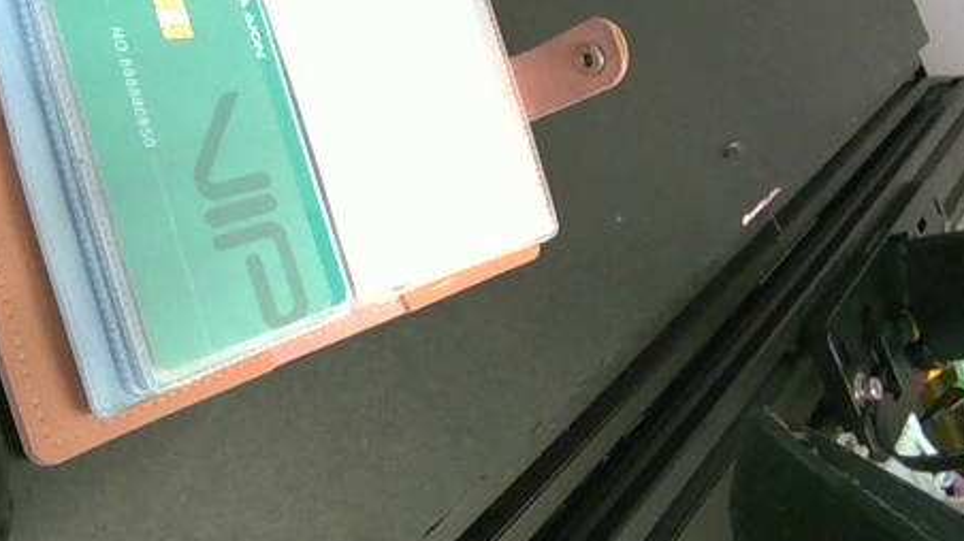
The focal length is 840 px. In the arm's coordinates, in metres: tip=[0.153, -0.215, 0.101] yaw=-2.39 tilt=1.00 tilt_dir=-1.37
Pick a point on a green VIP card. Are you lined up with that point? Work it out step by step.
Green VIP card: pixel (182, 90)
Spot straight below the gripper: (74, 466)
Gap right in the picture ≈ 0.009 m
Gap up in the picture ≈ 0.079 m
Picture right, in the arm's axes = (cos(yaw), sin(yaw)) = (cos(-2.39), sin(-2.39)) = (-0.731, -0.683)
Picture up, in the arm's axes = (-sin(yaw), cos(yaw)) = (0.683, -0.731)
Move = gap right * picture right + gap up * picture up = 0.009 * (-0.731, -0.683) + 0.079 * (0.683, -0.731) = (0.047, -0.064) m
Target = tip + move = (0.153, -0.215) + (0.047, -0.064) = (0.200, -0.279) m
Length of the move = sqrt(0.047^2 + (-0.064)^2) = 0.079 m
Lined up (within 0.02 m)? 0.079 >= 0.02, so no
